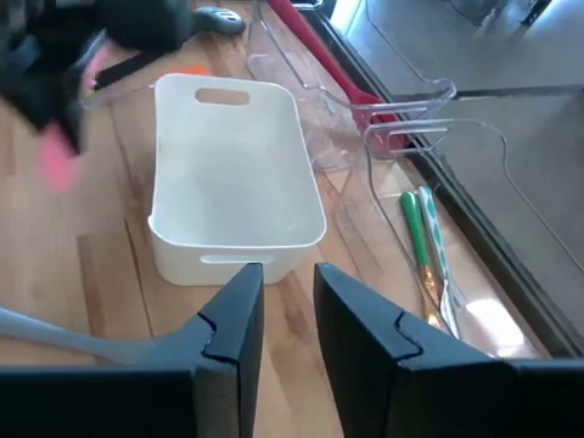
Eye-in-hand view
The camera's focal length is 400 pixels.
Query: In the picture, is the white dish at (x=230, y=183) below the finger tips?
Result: No.
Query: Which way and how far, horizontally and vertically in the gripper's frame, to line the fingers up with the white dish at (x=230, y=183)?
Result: The gripper should go 4.1 cm to the left and 6.0 cm down.
